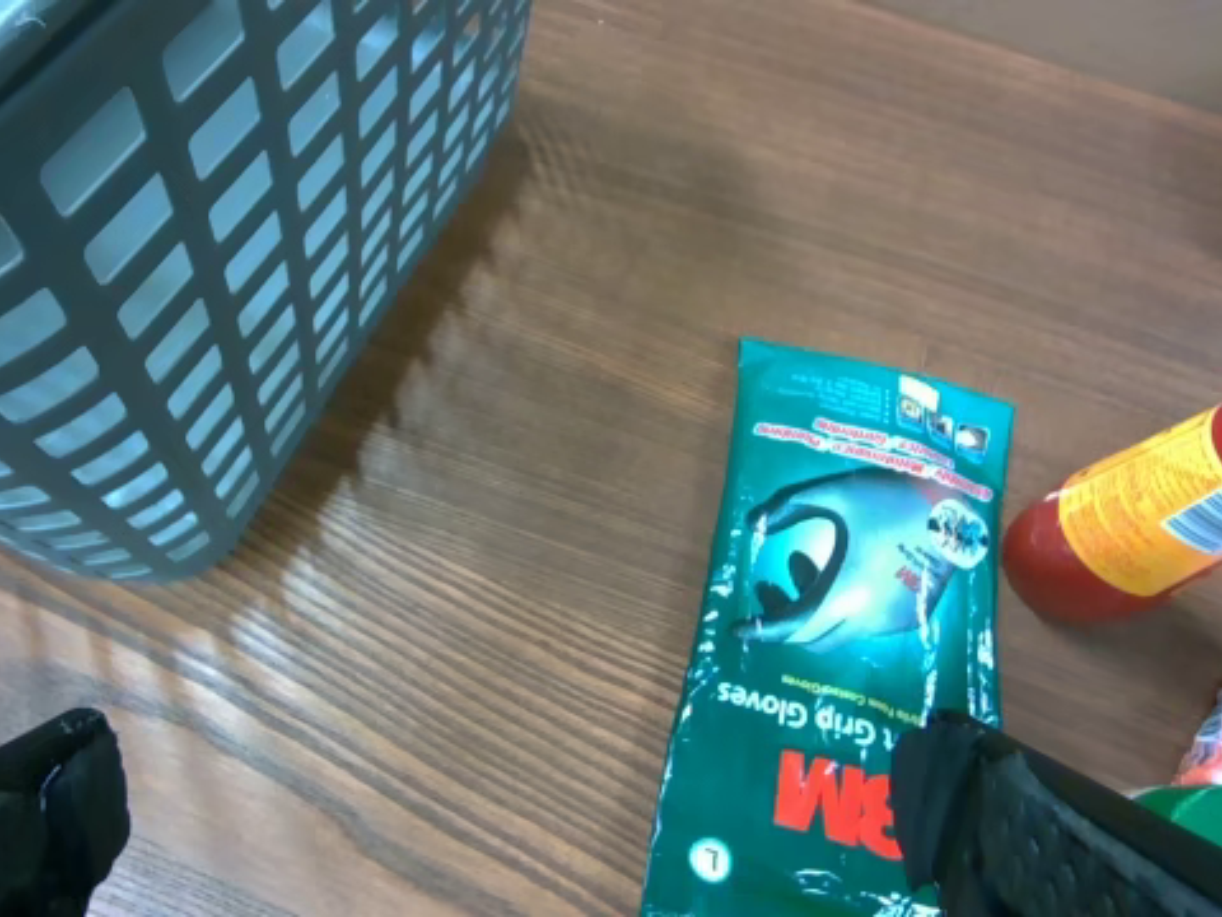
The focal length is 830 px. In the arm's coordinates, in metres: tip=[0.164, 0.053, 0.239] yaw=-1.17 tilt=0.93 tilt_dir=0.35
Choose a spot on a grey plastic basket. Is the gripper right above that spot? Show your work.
Grey plastic basket: pixel (47, 304)
Where the gripper would land: (475, 846)
Offset right in the image ≈ -0.095 m
Offset up in the image ≈ 0.092 m
Image right, in the arm's axes = (cos(yaw), sin(yaw)) = (cos(-1.17), sin(-1.17)) = (0.390, -0.921)
Image up, in the arm's axes = (-sin(yaw), cos(yaw)) = (0.921, 0.390)
Move = offset right · image right + offset up · image up = -0.095 · (0.390, -0.921) + 0.092 · (0.921, 0.390) = (0.048, 0.123) m
New position = tip + move = (0.164, 0.053) + (0.048, 0.123) = (0.212, 0.176) m
Distance to move = √(0.048² + 0.123²) = 0.132 m
Lined up (within 0.02 m)? 0.132 ≥ 0.02, so no
